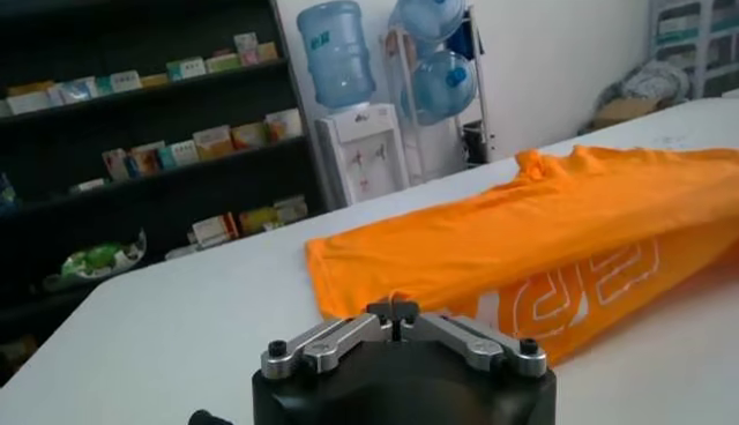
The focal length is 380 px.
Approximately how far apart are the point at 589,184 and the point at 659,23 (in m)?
2.439

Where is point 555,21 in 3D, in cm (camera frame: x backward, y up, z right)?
(-207.1, 107.1, 100.9)

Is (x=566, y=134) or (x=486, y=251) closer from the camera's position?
(x=486, y=251)

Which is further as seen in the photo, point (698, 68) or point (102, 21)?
point (698, 68)

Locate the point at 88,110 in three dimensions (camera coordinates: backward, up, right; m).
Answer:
(-1.461, 0.410, -1.108)

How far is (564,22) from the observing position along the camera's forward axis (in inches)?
82.18

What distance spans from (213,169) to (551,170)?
156.6cm

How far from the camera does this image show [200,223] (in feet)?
5.619

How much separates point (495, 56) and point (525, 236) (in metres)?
1.910

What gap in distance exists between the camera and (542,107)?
2203 mm

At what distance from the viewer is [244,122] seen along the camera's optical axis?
5.726ft

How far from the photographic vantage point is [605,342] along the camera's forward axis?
252 mm

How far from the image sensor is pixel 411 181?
6.639 feet

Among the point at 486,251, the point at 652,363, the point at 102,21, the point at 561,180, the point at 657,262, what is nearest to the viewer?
the point at 652,363

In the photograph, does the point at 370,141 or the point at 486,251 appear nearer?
the point at 486,251

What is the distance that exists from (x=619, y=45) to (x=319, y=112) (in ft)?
6.080

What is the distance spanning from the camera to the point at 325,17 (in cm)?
144.2

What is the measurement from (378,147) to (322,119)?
0.844 feet

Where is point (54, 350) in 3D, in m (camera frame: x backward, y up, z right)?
(-0.417, -0.149, -0.353)

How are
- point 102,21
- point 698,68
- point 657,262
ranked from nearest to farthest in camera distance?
point 657,262
point 102,21
point 698,68

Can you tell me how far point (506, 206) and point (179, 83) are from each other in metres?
1.419

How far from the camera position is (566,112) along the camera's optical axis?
89.01 inches

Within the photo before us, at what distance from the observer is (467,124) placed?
2022mm
